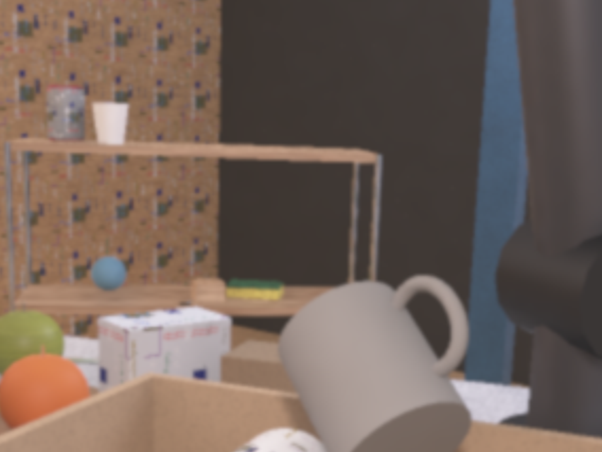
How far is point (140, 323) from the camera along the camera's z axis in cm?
93.6

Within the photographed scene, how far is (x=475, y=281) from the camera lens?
1980mm

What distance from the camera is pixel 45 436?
2.088ft

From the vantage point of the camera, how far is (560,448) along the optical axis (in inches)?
25.07

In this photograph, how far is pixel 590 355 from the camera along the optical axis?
0.724 m

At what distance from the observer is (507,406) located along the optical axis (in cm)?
96.3

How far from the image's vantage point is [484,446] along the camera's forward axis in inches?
25.88

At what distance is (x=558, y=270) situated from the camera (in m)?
0.715

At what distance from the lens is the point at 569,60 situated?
0.689 m
